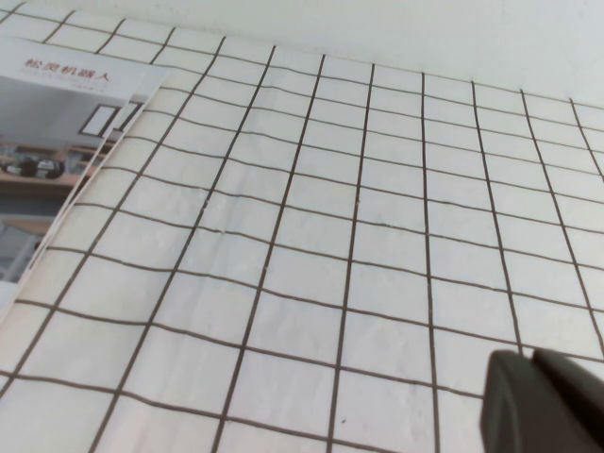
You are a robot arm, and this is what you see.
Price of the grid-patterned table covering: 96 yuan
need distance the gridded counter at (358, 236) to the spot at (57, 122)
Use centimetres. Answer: around 21.9 centimeters
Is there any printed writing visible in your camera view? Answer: Yes, there is.
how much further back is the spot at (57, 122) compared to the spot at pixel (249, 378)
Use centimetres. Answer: around 11.7 centimeters
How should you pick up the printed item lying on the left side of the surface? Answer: Grip it gently by an edge so that it doesn't crease or tear.
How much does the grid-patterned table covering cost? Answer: The grid-patterned table covering costs 96 yuan.
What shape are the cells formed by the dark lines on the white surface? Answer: Four-sided, like squares
